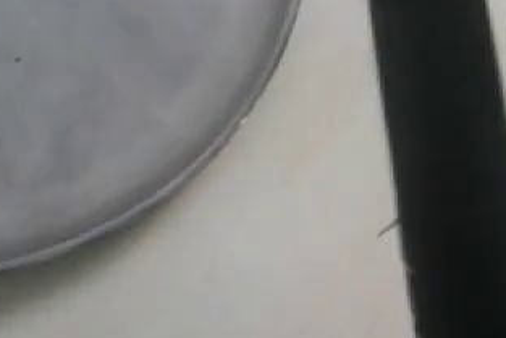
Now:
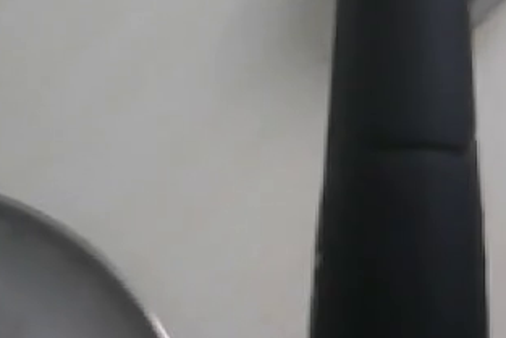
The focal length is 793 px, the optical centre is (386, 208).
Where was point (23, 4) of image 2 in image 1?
out of view
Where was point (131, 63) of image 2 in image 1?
out of view
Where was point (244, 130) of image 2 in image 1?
out of view
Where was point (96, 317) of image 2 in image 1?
out of view
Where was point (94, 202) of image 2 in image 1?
out of view
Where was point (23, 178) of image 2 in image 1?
out of view
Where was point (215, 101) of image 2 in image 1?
out of view
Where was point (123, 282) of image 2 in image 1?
out of view
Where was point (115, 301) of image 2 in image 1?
out of view
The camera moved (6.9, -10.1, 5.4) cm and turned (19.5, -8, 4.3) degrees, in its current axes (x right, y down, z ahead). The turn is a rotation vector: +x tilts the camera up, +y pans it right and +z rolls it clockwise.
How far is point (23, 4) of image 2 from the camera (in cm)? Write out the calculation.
In image 1: out of view, so can't triangulate
Estimated depth ≈ 36.6 cm
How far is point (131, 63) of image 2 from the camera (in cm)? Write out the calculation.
In image 1: out of view, so can't triangulate
Estimated depth ≈ 35.7 cm
